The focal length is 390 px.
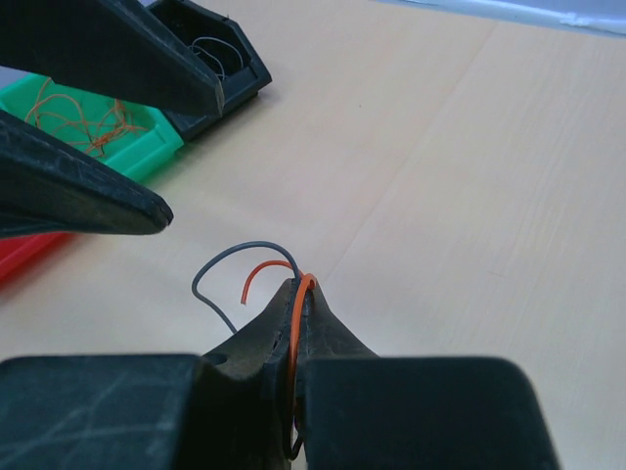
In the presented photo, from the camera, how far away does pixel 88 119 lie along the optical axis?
444 millimetres

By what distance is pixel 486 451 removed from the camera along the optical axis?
2.9 cm

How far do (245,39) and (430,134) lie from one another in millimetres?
218

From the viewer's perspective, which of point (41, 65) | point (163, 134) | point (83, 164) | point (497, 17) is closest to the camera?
point (83, 164)

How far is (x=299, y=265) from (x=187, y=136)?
186mm

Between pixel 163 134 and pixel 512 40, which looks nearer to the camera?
pixel 163 134

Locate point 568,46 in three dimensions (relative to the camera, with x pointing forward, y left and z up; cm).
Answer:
(40.8, -27.1, 20.4)

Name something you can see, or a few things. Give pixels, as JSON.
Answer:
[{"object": "grey wire", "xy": [230, 252]}, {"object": "orange wire", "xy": [296, 313]}]

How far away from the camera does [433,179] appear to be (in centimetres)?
34.4

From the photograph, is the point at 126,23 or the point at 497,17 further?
the point at 497,17

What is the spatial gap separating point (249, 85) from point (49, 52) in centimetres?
33.2

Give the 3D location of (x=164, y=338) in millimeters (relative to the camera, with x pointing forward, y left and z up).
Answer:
(307, 120, -80)

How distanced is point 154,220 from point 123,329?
269 mm

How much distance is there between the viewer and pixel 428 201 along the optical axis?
1.091ft

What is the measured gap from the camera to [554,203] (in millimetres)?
309

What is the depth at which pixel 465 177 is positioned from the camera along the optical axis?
33.9 cm

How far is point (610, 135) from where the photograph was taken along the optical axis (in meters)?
0.335

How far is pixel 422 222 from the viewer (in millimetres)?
322
